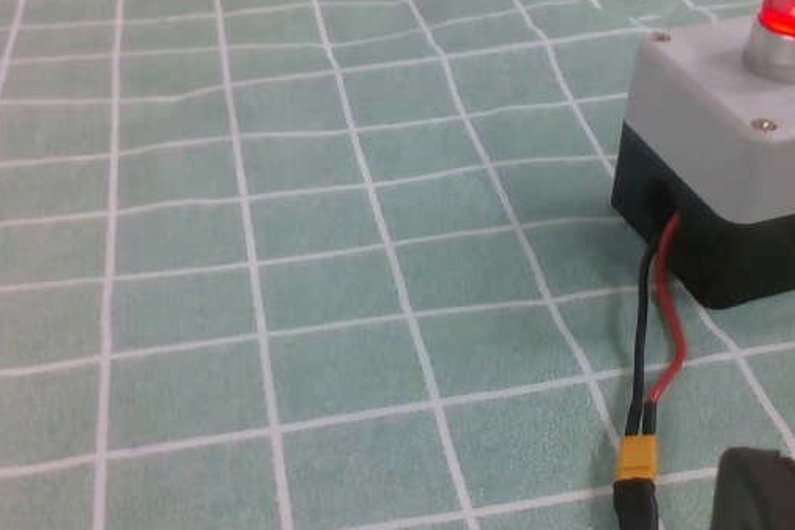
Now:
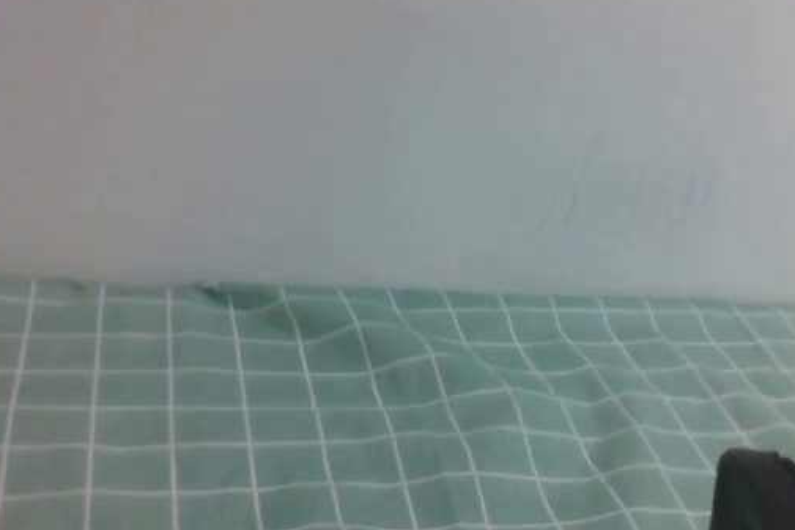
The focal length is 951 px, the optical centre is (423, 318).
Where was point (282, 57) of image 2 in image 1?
out of view
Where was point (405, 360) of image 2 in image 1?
out of view
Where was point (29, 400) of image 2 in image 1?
out of view
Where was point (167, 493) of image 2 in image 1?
out of view
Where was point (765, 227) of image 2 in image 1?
out of view
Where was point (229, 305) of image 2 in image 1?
out of view
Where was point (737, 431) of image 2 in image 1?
out of view
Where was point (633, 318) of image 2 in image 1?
out of view
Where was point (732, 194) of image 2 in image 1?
out of view
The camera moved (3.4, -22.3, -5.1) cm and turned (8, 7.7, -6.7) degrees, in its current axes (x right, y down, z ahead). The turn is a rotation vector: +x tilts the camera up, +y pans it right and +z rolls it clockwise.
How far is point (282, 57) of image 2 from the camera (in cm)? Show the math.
In image 1: out of view, so can't triangulate
Estimated depth ≈ 65.0 cm
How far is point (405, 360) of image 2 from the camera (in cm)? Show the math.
In image 1: out of view, so can't triangulate
Estimated depth ≈ 69.7 cm
